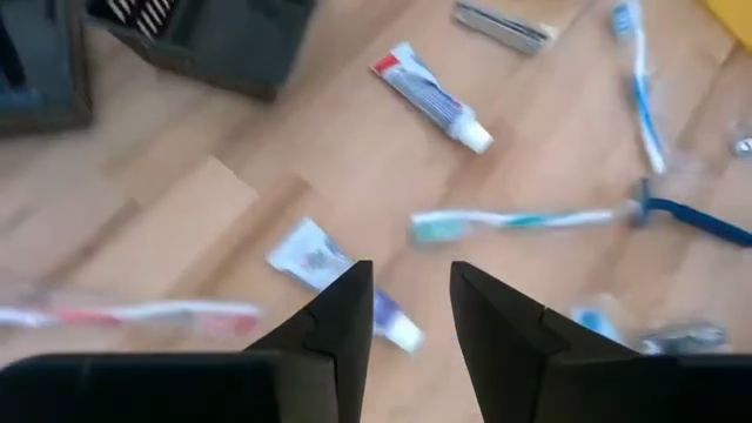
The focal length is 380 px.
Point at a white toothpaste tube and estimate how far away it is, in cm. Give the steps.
Position in the image: (401, 68)
Edge pixels: (389, 55), (485, 151)
Span in pixels = sqrt((485 - 389)**2 + (151 - 55)**2) = 136 px
Physical span ~ 10.1 cm
Distance from the camera = focal length * physical span / span in pixels = 380 * 10.1 / 136 = 28.2 cm
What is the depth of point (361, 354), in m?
0.08
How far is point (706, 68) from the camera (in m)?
0.35
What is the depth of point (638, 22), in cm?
33.3
